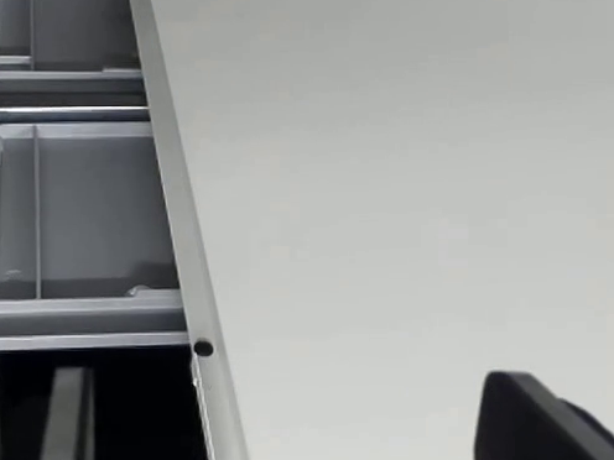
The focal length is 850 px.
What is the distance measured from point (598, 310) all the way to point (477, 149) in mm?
220

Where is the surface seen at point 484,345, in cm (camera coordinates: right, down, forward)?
(12.9, 8.8, 67.4)

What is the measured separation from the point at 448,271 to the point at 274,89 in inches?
11.46

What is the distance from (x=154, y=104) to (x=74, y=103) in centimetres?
12.6

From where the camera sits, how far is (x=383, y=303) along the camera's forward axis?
0.693m

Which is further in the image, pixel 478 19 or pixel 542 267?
pixel 478 19

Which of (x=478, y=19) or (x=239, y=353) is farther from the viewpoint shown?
(x=478, y=19)

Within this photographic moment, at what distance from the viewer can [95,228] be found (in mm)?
777

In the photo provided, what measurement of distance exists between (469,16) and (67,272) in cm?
61.2

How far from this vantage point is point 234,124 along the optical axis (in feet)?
2.778

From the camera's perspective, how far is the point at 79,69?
979 millimetres

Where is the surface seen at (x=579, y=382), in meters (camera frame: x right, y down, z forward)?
(0.190, 0.112, 0.658)

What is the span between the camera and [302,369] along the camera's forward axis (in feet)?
2.065

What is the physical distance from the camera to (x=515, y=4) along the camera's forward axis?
1.137 meters

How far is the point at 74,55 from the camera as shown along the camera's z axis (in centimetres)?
100.6

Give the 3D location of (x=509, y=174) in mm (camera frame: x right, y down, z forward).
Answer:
(179, -48, 849)

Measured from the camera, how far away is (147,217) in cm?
80.2

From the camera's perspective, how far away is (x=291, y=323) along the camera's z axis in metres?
0.661

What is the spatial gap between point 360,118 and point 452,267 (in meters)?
0.219

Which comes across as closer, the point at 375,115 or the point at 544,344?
the point at 544,344

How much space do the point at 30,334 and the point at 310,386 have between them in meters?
0.231
